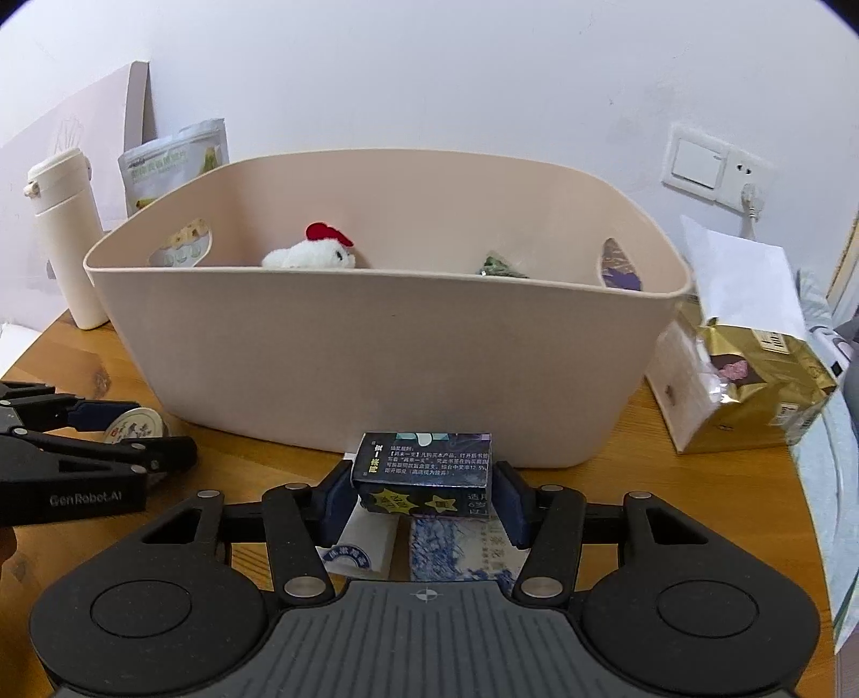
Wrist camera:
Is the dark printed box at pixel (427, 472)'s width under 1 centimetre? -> no
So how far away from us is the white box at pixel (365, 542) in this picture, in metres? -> Approximately 0.157 metres.
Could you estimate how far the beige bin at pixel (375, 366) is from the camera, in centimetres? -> Close to 14.4 centimetres.
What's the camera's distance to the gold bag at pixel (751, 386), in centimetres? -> The depth is 16.9 centimetres.
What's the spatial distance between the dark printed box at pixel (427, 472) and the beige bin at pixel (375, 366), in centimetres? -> It comes to 4.5 centimetres.
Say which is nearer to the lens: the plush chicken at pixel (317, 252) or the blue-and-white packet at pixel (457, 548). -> The blue-and-white packet is nearer.
